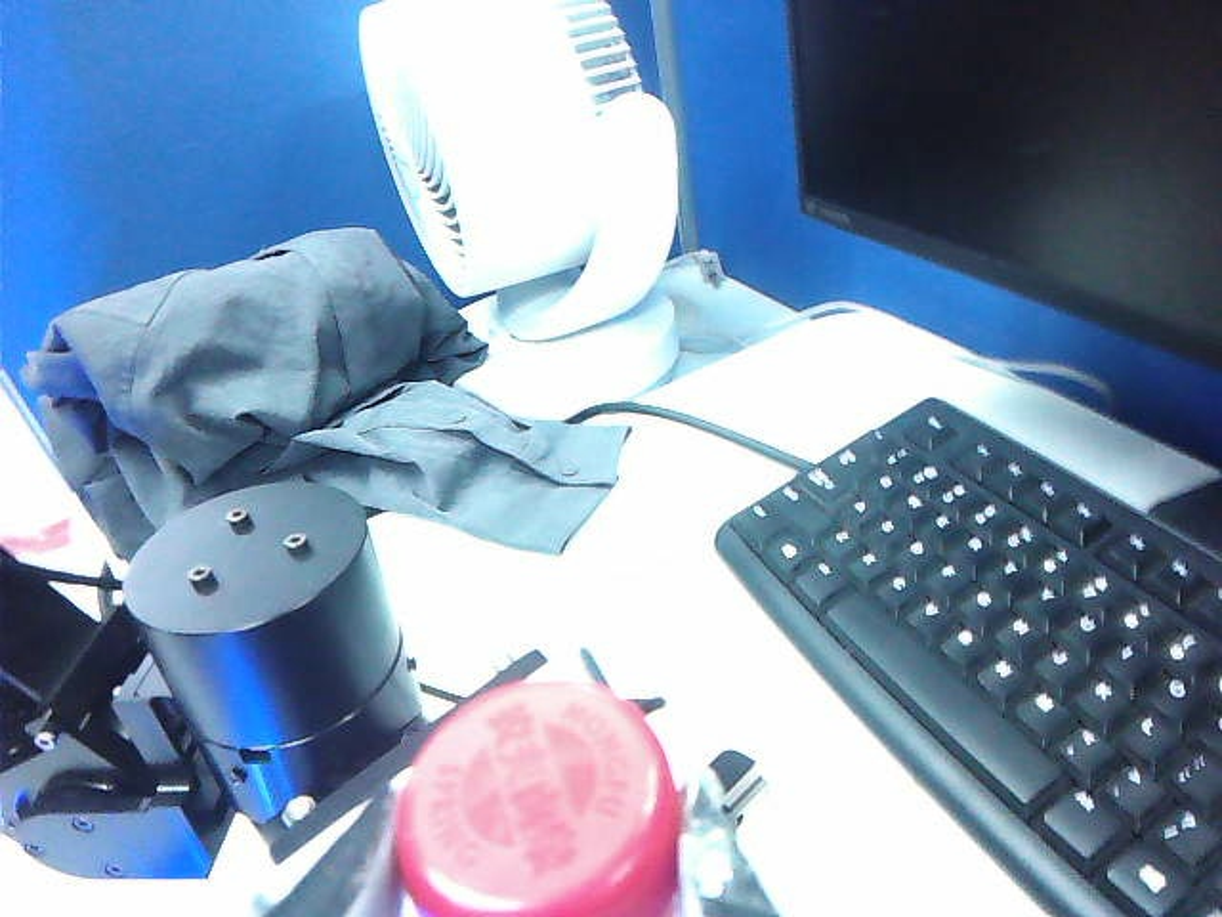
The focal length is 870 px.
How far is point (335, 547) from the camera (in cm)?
23.8
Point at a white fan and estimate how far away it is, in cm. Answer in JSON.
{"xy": [531, 161], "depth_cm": 52.6}
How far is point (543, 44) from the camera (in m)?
0.517
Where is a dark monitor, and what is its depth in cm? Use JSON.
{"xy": [1028, 144], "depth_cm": 31.6}
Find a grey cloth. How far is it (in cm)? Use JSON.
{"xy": [308, 358], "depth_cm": 51.8}
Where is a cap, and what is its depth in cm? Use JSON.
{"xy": [541, 810], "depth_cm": 9.0}
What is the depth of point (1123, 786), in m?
0.293
